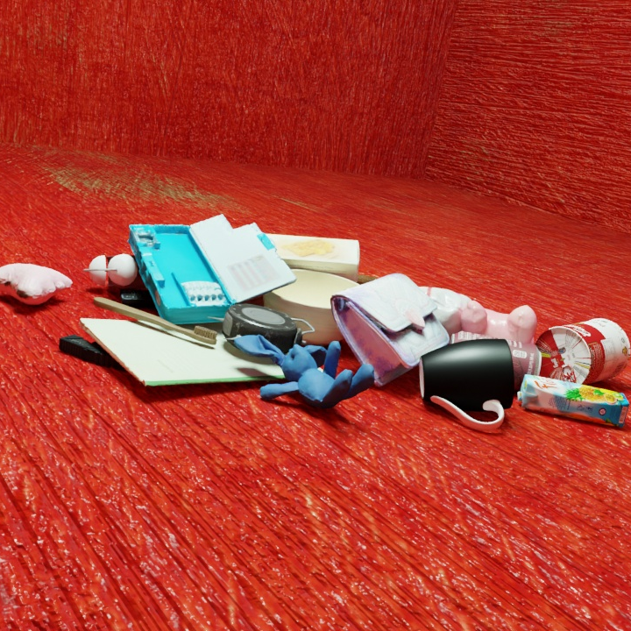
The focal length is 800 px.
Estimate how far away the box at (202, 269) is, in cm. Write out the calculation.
Endpoints: (141, 279), (286, 263)
True size ≈ 20.0 cm
Size in the image = √((286 − 141)² + (279 − 263)²) = 146 px
Depth = focal length × true size ÷ size in the image = 800 × 20.0 ÷ 146 = 109.6 cm
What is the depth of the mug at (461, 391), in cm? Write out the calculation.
Endpoints: (419, 385), (515, 385)
True size ≈ 11.0 cm
Size in the image = 515 − 419 = 96 px
Depth = focal length × true size ÷ size in the image = 800 × 11.0 ÷ 96 = 91.7 cm
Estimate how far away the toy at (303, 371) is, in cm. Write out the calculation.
Endpoints: (231, 339), (373, 383)
True size ≈ 16.5 cm
Size in the image = √((373 − 231)² + (383 − 339)²) = 149 px
Depth = focal length × true size ÷ size in the image = 800 × 16.5 ÷ 149 = 88.6 cm
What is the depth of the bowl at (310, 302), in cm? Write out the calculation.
Endpoints: (263, 299), (335, 321)
True size ≈ 10.4 cm
Size in the image = √((335 − 263)² + (321 − 299)²) = 75 px
Depth = focal length × true size ÷ size in the image = 800 × 10.4 ÷ 75 = 110.9 cm
